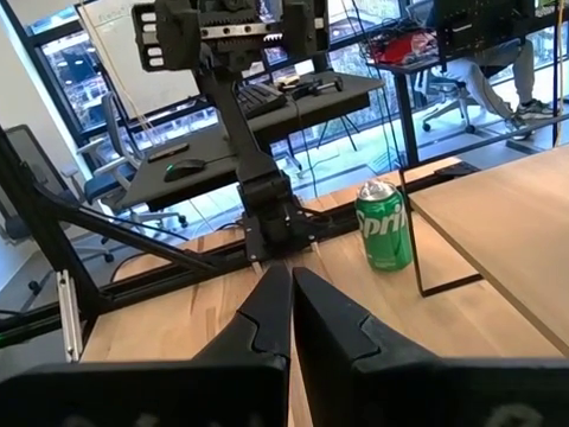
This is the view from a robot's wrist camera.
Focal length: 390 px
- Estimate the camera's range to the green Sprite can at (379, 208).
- 19.8 in
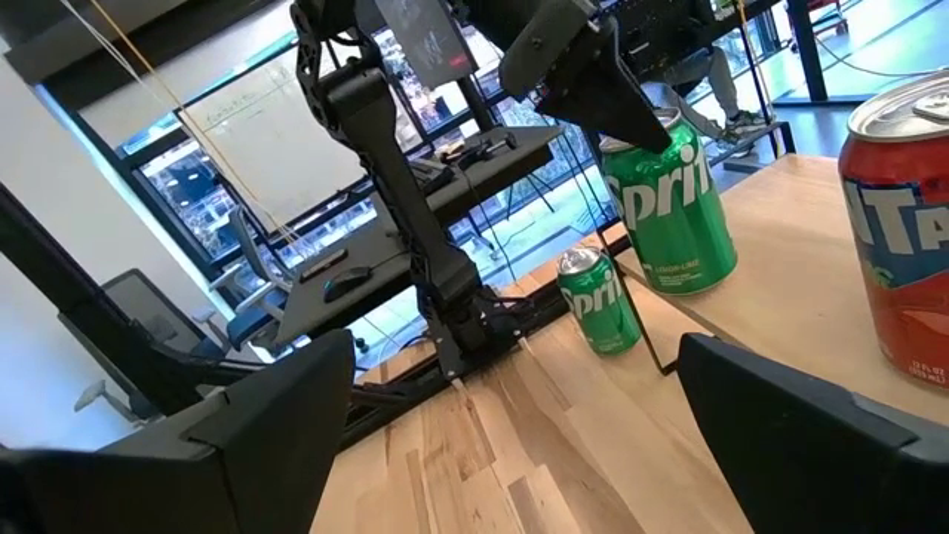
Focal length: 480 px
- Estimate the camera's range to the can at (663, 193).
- 12.1 in
